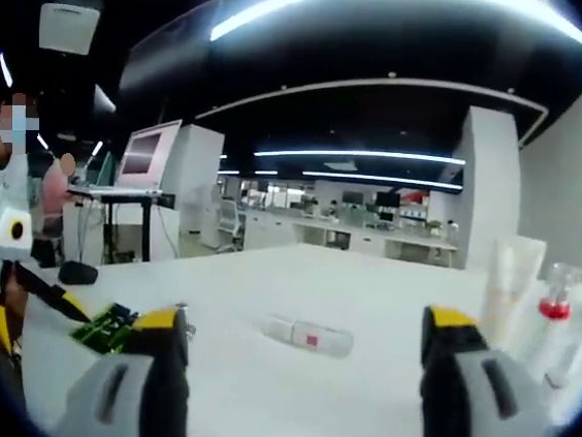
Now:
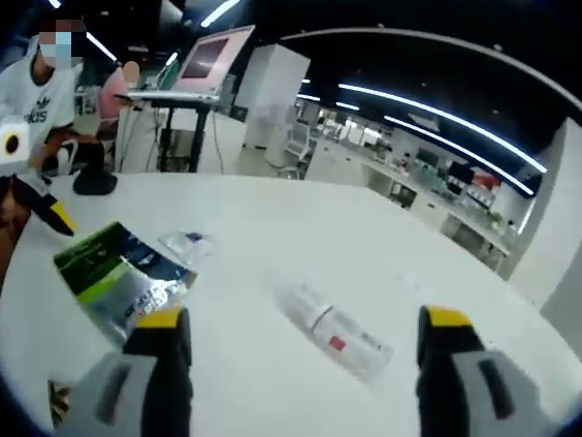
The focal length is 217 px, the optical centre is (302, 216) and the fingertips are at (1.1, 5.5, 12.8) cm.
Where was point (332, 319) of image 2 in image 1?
[302, 327]
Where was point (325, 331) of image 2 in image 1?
[300, 336]
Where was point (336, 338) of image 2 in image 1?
[311, 337]
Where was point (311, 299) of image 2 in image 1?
[283, 321]
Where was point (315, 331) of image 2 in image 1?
[293, 339]
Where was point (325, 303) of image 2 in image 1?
[294, 320]
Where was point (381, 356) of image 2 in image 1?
[346, 339]
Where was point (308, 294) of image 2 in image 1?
[279, 318]
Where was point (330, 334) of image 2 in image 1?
[305, 336]
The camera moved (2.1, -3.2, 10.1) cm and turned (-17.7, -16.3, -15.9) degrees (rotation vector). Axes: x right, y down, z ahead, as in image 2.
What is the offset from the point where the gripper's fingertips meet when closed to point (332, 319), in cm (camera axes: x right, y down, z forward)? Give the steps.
Same point in image 1: (302, 327)
Lens distortion: small
Corrected for the turn = (302, 327) rotated by (17.7, 16.3, 15.9) degrees = (342, 258)
Shift in y = 258 - 319 = -61 px
Pixels from centre = 258 - 216 = 42 px
Depth = (focal length * move down - pixels from centre * move ahead) / shift = (217 * (-3.2) - 42 * 10.1) / (-61) = (-694.4 - 424.2) / (-61) = -1118.6 / (-61) = 18.3 cm
Right of the camera ≈ 2.8 cm
Down from the camera ≈ 9.4 cm
From the fingertips = (right, down, depth) - fingertips = (2.8, 9.4, 18.3) - (1.1, 5.5, 12.8) = (1.7, 3.9, 5.5) cm
Would the fingertips close on that exact spot? no
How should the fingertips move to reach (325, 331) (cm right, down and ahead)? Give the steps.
Same point in image 1: (300, 336)
Lens distortion: noticeable, but triangulation still works here
Corrected for the turn = (300, 336) rotated by (17.7, 16.3, 15.9) degrees = (338, 265)
Shift in y = 265 - 331 = -66 px
Pixels from centre = 265 - 216 = 49 px
Depth = (focal length * move down - pixels from centre * move ahead) / shift = (217 * (-3.2) - 49 * 10.1) / (-66) = (-694.4 - 494.9) / (-66) = -1189.3 / (-66) = 18.0 cm
Right of the camera ≈ 2.2 cm
Down from the camera ≈ 10.5 cm
From the fingertips = (right, down, depth) - fingertips = (2.2, 10.5, 18.0) - (1.1, 5.5, 12.8) = (1.1, 5.0, 5.2) cm
Would the fingertips close on that exact spot? no
